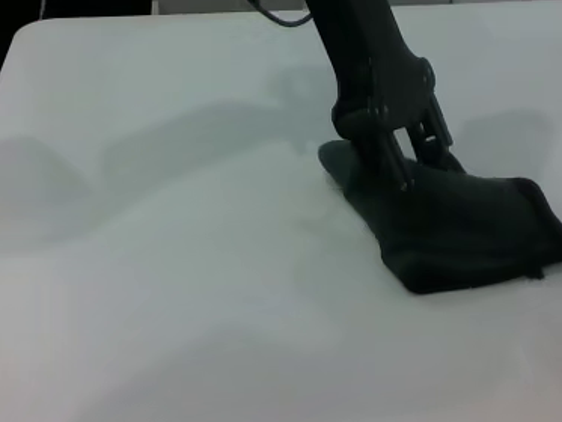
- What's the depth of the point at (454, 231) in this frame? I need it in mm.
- 479 mm
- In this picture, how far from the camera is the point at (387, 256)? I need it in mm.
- 480 mm
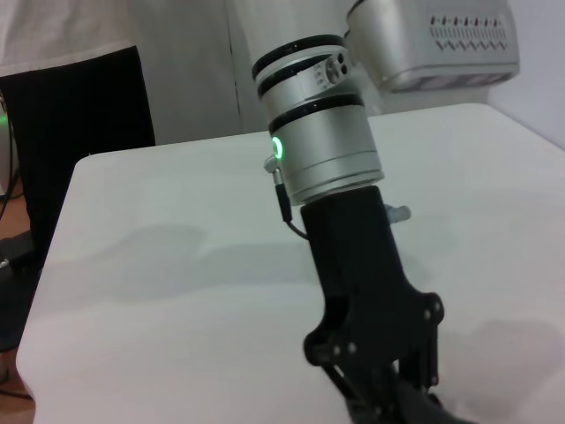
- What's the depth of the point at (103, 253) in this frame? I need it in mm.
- 520 mm
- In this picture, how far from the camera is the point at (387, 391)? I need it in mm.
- 268 mm
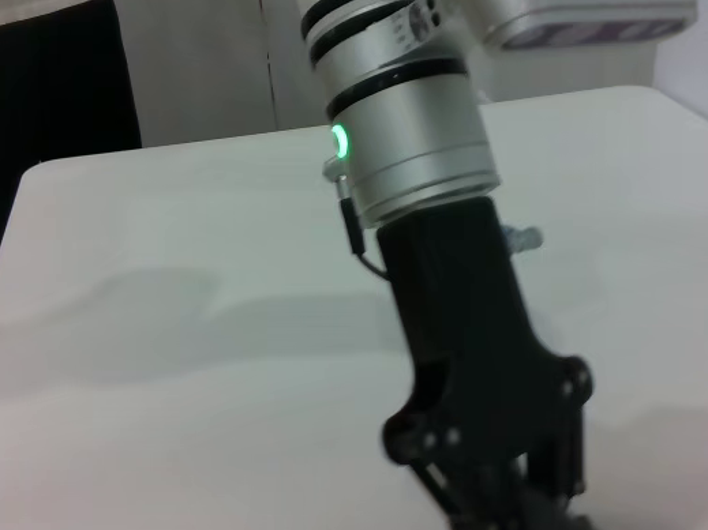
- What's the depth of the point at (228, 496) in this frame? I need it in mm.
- 390 mm
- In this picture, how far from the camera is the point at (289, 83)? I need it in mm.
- 1954 mm
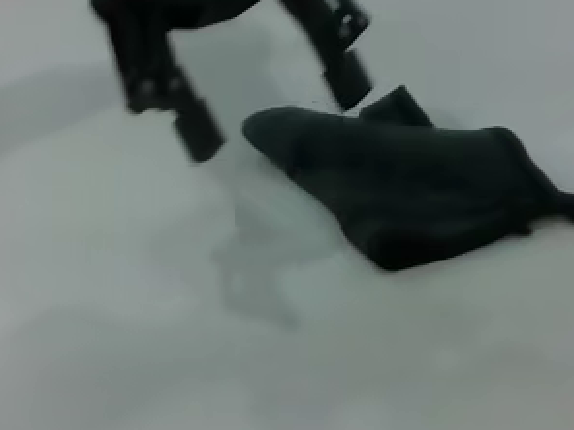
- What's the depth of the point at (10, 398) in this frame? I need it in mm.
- 450 mm
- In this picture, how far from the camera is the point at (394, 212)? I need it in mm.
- 510 mm
